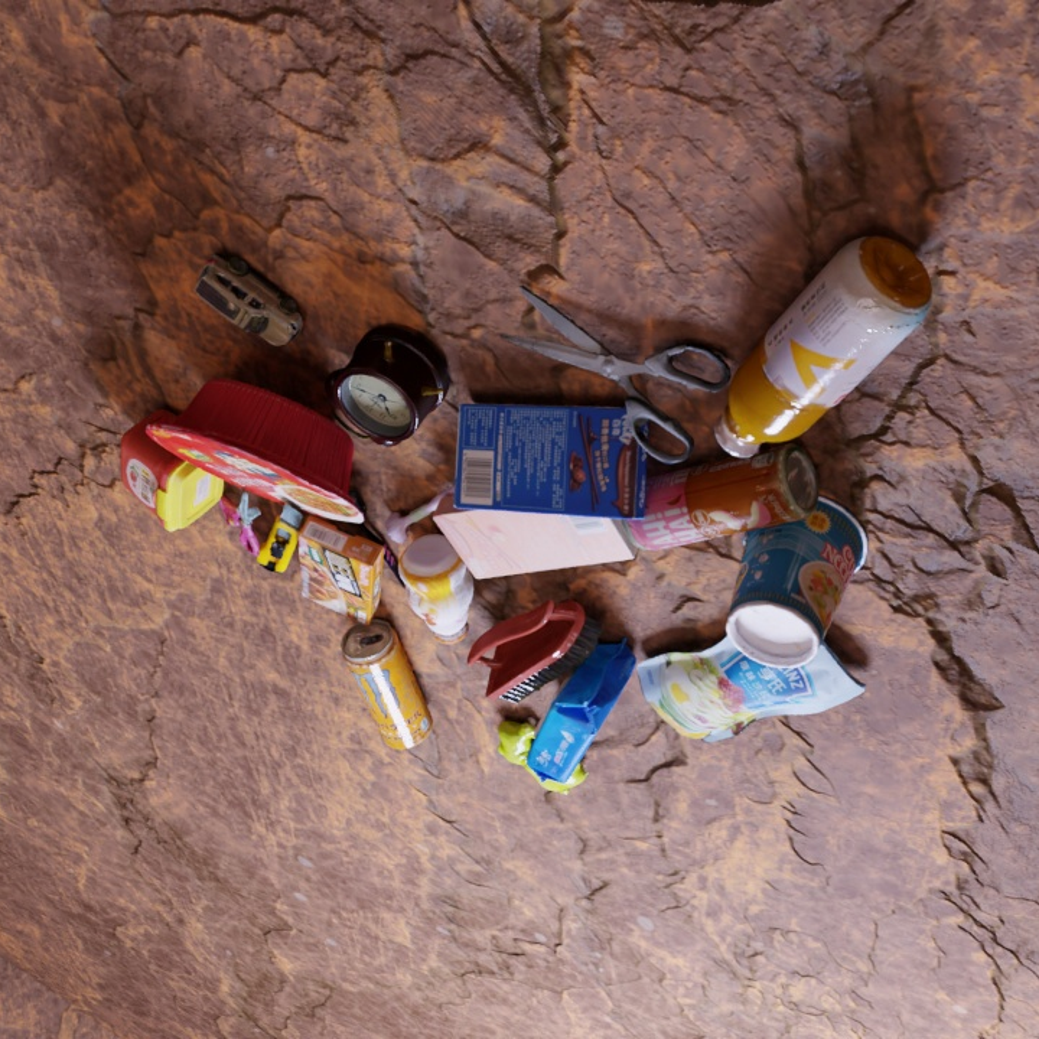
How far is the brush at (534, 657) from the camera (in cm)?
121.9
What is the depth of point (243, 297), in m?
1.050
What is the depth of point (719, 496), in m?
0.978
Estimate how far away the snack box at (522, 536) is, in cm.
111.8
